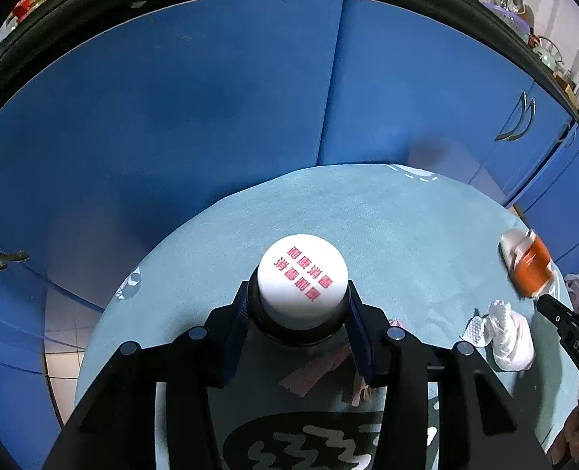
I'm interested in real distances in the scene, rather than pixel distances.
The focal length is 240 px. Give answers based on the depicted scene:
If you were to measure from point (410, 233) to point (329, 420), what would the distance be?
146 mm

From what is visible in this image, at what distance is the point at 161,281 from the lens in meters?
0.148

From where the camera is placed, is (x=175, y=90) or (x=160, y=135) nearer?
(x=175, y=90)

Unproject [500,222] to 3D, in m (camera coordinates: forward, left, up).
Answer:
(0.185, -0.228, 0.013)

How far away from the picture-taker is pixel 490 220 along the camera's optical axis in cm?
18.4

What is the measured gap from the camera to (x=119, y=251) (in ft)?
0.678

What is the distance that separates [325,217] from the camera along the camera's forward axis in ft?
0.581

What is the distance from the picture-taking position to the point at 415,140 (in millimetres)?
223

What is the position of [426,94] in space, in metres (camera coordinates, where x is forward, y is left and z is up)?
(0.167, -0.125, 0.129)

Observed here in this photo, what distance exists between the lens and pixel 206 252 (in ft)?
0.526

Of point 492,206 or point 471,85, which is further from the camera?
point 492,206

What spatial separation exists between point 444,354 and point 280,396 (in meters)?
0.093

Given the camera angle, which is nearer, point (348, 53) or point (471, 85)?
point (348, 53)

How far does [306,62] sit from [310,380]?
0.627 feet

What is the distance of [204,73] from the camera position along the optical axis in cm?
10.7

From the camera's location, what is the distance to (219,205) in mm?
182

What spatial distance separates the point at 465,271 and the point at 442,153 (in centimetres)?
18.5
